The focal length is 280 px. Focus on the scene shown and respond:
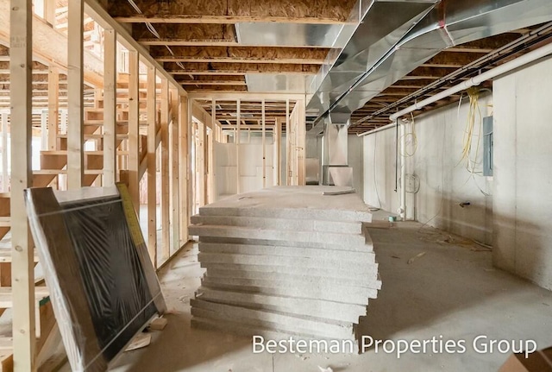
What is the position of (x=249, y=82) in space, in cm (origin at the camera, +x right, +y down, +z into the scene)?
(-37, -145, 388)

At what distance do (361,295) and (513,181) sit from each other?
256 centimetres

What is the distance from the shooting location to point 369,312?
2240 mm

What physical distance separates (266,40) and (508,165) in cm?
293

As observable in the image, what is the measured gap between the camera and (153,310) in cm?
193

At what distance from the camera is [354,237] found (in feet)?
5.52

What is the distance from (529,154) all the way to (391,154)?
14.8 ft

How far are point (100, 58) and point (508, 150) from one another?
4.95 m

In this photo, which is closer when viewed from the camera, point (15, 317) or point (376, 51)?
point (15, 317)

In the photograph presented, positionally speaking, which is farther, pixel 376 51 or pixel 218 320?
pixel 376 51

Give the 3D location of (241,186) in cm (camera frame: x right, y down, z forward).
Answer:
(-57, 0, 455)

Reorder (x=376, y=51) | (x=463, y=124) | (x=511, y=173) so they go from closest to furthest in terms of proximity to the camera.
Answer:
(x=376, y=51) → (x=511, y=173) → (x=463, y=124)

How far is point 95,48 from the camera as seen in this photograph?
460 cm

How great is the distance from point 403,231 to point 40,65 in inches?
246

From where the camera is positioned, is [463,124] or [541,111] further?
[463,124]

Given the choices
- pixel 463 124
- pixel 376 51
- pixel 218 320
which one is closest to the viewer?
pixel 218 320

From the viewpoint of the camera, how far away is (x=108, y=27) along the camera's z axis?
7.33ft

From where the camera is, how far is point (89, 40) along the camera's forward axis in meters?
5.13

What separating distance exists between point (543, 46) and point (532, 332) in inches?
98.7

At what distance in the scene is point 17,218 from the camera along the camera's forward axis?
1.46m

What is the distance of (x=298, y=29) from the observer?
2439mm

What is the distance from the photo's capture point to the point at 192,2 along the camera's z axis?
7.32ft

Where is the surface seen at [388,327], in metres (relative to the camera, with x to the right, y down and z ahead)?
(0.83, 1.04, 2.04)
